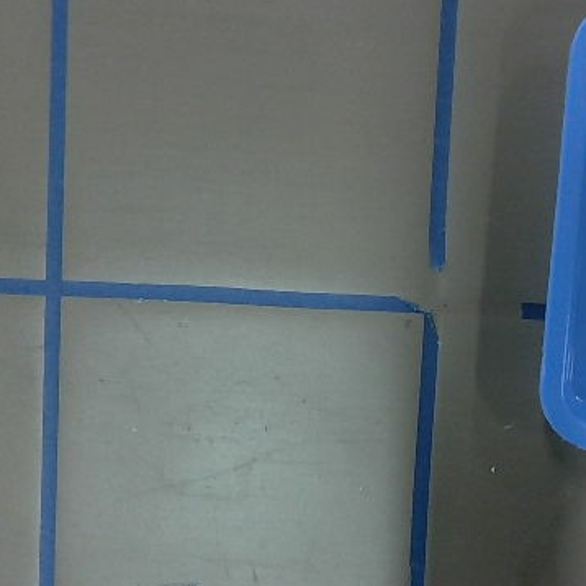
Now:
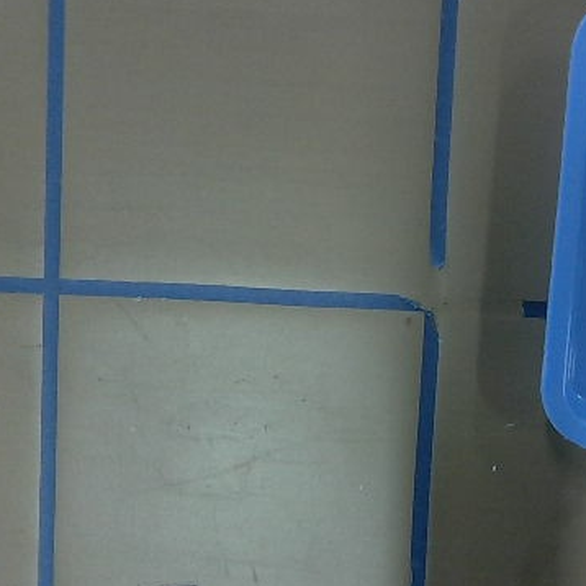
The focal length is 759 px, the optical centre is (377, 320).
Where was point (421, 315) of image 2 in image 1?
[420, 317]
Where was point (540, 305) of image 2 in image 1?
[539, 307]
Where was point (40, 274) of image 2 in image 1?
[42, 276]
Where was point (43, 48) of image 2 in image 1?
[46, 51]
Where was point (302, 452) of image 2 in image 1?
[302, 453]
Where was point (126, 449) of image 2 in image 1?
[127, 450]
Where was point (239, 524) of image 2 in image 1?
[239, 525]
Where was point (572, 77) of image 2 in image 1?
[570, 81]
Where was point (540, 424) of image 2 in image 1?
[539, 426]
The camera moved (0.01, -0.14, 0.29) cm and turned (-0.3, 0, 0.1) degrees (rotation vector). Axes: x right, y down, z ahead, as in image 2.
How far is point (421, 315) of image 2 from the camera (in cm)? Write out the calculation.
In image 1: (420, 317)
Lens distortion: small
With the camera's turn undone = (420, 317) rotated by (0.3, 0, -0.1) degrees = (420, 313)
Parallax in y = 313 - 315 = -2 px, too small to triangulate
Estimated depth ≈ 47.6 cm
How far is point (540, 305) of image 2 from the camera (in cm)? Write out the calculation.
In image 1: (539, 307)
Lens distortion: small
With the camera's turn undone = (539, 307) rotated by (0.3, 0, -0.1) degrees = (539, 303)
Parallax in y = 303 - 305 = -2 px, too small to triangulate
Estimated depth ≈ 47.4 cm
